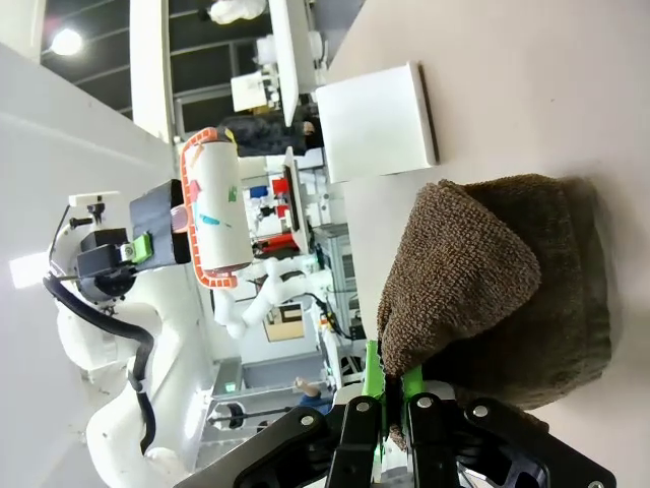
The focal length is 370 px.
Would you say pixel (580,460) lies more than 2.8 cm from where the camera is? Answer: yes
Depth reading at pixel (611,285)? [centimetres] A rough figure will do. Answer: It's about 15 cm away.
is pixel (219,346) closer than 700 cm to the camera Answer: yes
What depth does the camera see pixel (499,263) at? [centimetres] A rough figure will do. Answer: Maybe 11 cm.
